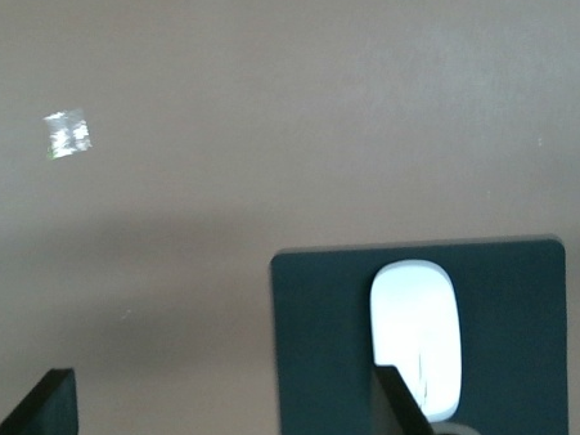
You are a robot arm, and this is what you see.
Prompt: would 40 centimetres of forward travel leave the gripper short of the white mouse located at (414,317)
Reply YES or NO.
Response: NO.

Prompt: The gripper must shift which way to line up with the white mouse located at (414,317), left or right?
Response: Right.

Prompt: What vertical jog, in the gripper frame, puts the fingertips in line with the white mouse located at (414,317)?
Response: 4.4 centimetres down.

